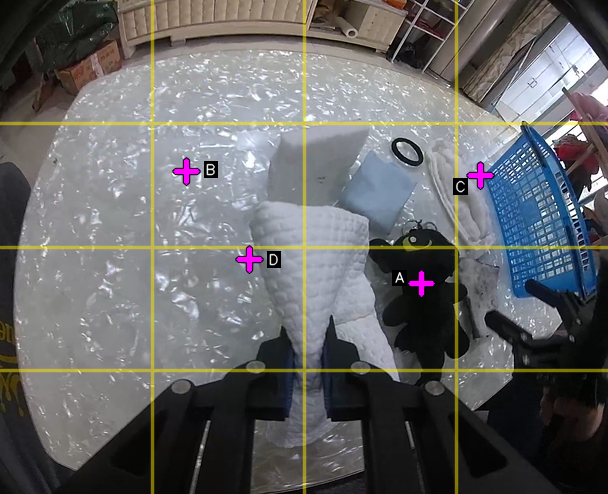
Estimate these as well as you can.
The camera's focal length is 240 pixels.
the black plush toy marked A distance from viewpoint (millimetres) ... 186
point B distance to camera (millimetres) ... 210
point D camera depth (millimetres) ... 198
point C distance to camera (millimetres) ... 324
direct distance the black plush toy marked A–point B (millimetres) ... 240
